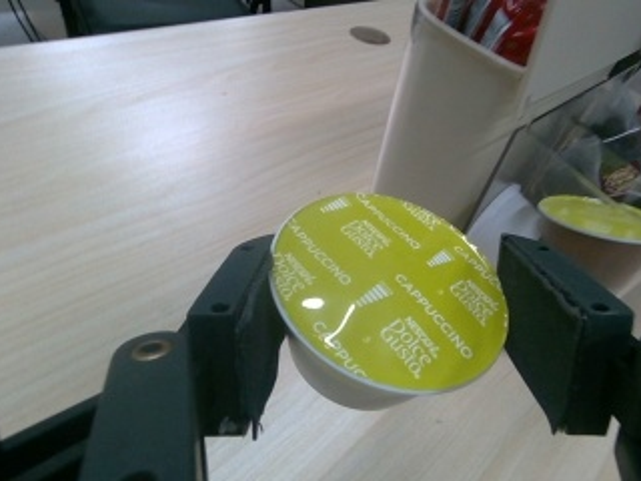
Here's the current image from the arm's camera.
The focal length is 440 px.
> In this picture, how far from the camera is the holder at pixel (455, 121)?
19.6 cm
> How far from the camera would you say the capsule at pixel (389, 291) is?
8.6 cm
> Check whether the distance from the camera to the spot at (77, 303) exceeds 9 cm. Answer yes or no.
yes
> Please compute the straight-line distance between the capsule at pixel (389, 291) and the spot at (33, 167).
28.0 cm
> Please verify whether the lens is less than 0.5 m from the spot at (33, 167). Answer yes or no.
yes
